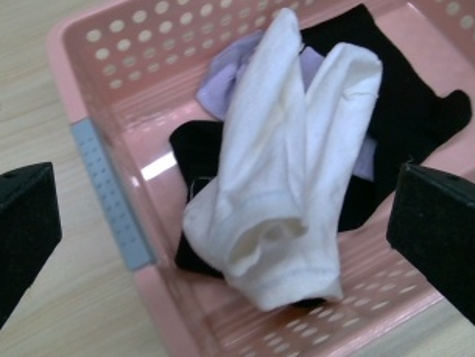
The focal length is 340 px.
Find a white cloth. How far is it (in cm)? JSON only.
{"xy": [262, 217], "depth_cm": 16.1}
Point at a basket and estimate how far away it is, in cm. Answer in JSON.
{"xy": [131, 50], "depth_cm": 22.6}
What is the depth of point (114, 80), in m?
0.242
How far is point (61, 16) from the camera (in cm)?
30.0
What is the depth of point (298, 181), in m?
0.188
